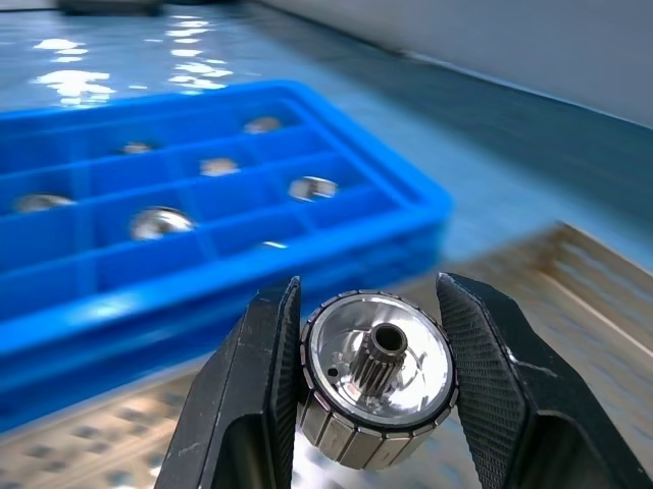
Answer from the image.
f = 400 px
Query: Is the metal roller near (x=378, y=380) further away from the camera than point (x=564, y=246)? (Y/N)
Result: N
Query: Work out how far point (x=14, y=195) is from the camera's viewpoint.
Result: 24.2 cm.
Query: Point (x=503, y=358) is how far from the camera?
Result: 6.6 cm, roughly.
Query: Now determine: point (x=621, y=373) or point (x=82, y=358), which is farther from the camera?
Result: Point (x=621, y=373) is more distant.
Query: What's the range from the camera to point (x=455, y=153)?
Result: Roughly 37.9 cm from the viewpoint.
